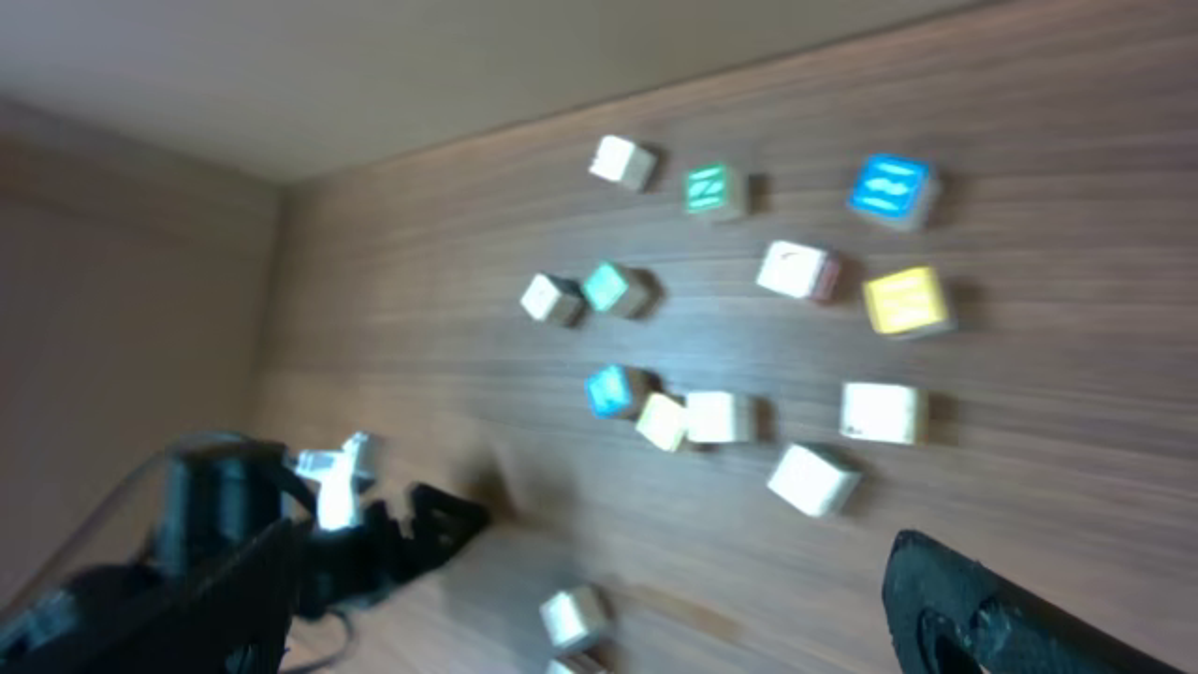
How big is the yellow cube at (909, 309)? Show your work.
Real size ~ 3.4 cm
Edges: (900, 271), (916, 335)
Size in pixels = sqrt((916 - 900)**2 + (335 - 271)**2) = 66 px
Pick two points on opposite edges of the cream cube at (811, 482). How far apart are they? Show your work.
Real size ~ 3.2 cm
Edges: (797, 506), (828, 457)
Size in pixels = sqrt((828 - 797)**2 + (506 - 457)**2) = 58 px
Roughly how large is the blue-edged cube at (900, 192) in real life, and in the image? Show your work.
Real size ~ 4.0 cm
Edges: (859, 177), (931, 204)
Size in pixels = sqrt((931 - 859)**2 + (204 - 177)**2) = 77 px
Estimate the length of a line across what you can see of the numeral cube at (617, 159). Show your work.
Real size ~ 4.4 cm
Edges: (596, 151), (650, 173)
Size in pixels = sqrt((650 - 596)**2 + (173 - 151)**2) = 58 px
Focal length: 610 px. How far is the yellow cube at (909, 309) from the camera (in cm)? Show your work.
Depth = focal length * real size / size in pixels = 610 * 3.4 / 66 = 31.4 cm
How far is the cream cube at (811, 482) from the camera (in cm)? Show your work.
Depth = focal length * real size / size in pixels = 610 * 3.2 / 58 = 33.7 cm
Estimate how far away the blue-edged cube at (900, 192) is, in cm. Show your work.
Depth = focal length * real size / size in pixels = 610 * 4.0 / 77 = 31.7 cm
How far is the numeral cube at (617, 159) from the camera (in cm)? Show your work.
Depth = focal length * real size / size in pixels = 610 * 4.4 / 58 = 46.3 cm
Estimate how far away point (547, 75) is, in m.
0.483
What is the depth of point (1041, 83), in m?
0.312
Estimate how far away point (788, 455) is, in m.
0.342
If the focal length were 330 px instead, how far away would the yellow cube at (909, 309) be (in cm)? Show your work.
Depth = focal length * real size / size in pixels = 330 * 3.4 / 66 = 17.0 cm
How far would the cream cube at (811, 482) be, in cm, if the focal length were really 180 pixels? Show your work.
Depth = focal length * real size / size in pixels = 180 * 3.2 / 58 = 9.9 cm
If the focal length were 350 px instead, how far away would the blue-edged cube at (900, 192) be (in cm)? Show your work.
Depth = focal length * real size / size in pixels = 350 * 4.0 / 77 = 18.2 cm
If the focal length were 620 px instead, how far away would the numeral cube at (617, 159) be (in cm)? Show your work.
Depth = focal length * real size / size in pixels = 620 * 4.4 / 58 = 47.0 cm
